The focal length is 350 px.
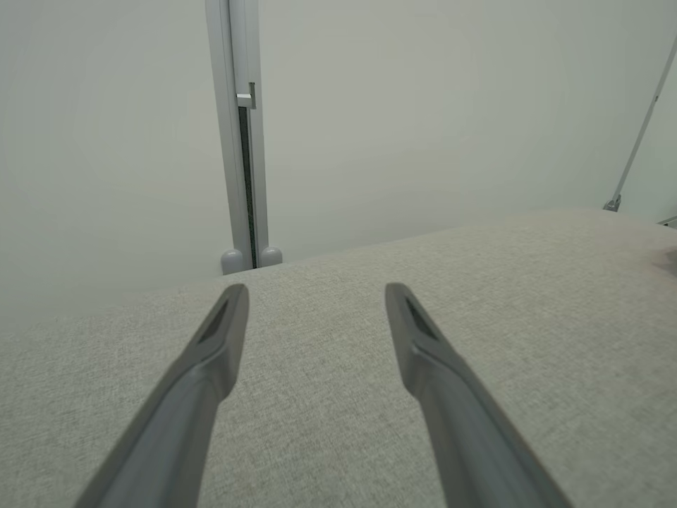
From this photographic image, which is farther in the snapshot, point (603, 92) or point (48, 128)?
point (603, 92)

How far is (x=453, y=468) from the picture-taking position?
0.062 meters

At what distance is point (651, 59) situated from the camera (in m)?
0.841

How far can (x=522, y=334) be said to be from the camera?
22.0 cm

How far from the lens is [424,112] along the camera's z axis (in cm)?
63.2

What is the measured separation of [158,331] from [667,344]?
330mm

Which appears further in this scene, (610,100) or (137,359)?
(610,100)

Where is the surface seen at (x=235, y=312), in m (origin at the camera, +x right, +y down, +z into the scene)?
(-0.026, 0.015, 0.087)

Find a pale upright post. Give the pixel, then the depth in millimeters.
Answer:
(239, 141), 531 millimeters

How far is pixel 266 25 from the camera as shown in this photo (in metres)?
0.465

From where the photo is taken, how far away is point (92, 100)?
0.422 metres

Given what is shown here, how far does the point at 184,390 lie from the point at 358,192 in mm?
602

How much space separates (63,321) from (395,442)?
24.0 cm

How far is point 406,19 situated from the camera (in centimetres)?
54.6

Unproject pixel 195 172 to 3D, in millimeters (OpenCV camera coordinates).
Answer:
(-216, -123, 518)

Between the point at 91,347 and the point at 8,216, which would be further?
the point at 8,216

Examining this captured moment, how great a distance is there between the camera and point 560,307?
0.822ft

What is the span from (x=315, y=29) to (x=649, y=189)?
1184 millimetres
